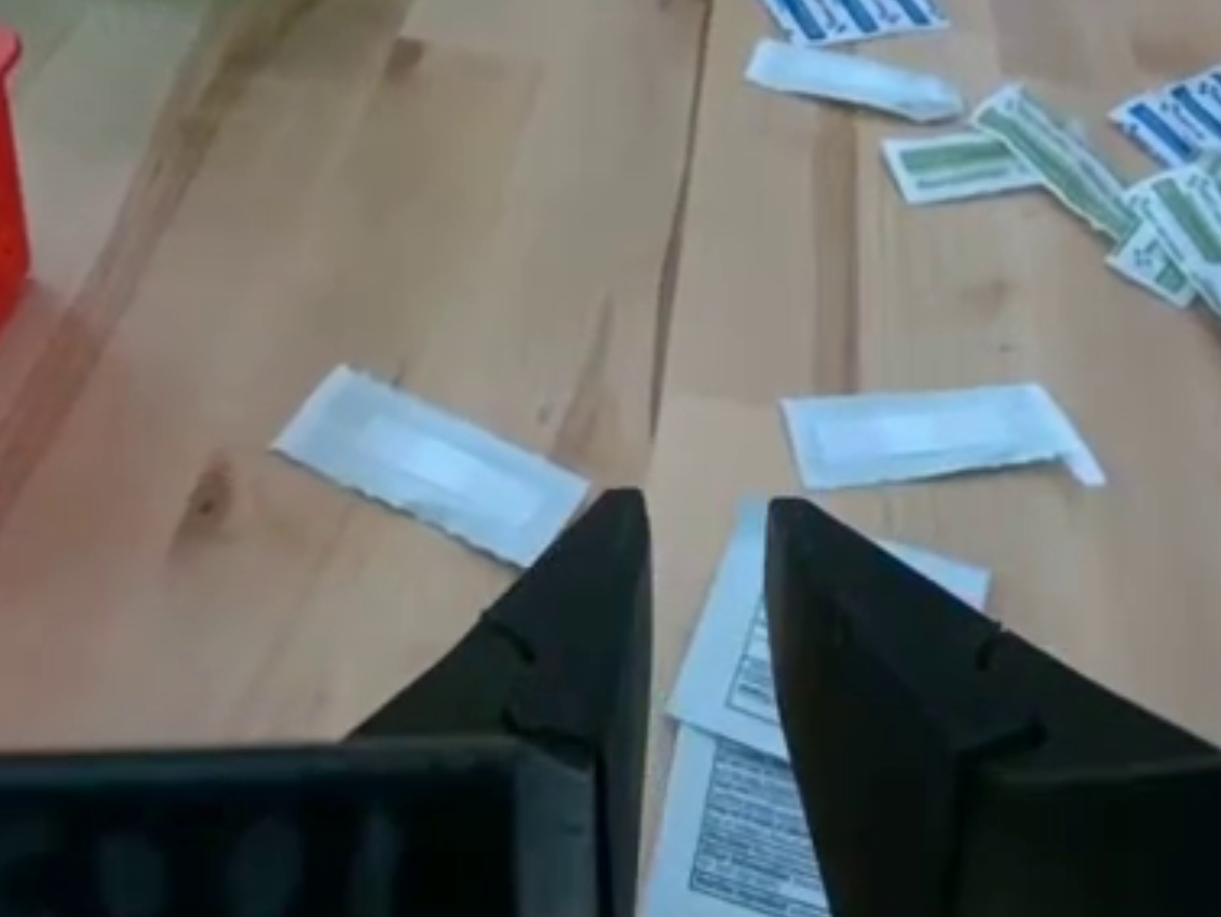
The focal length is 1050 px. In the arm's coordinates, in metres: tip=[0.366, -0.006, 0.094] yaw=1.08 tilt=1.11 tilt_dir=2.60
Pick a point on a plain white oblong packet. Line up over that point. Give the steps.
Plain white oblong packet: pixel (859, 82)
Spot straight below the gripper: (639, 827)
Gap right in the picture ≈ 0.063 m
Gap up in the picture ≈ 0.199 m
Picture right, in the arm's axes = (cos(yaw), sin(yaw)) = (cos(1.08), sin(1.08)) = (0.471, 0.882)
Picture up, in the arm's axes = (-sin(yaw), cos(yaw)) = (-0.882, 0.471)
Move = gap right × picture right + gap up × picture up = 0.063 × (0.471, 0.882) + 0.199 × (-0.882, 0.471) = (-0.146, 0.149) m
Target = tip + move = (0.366, -0.006) + (-0.146, 0.149) = (0.220, 0.143) m
Distance to move = √((-0.146)² + 0.149²) = 0.209 m
Lined up already (within 0.02 m)? 0.209 ≥ 0.02, so no
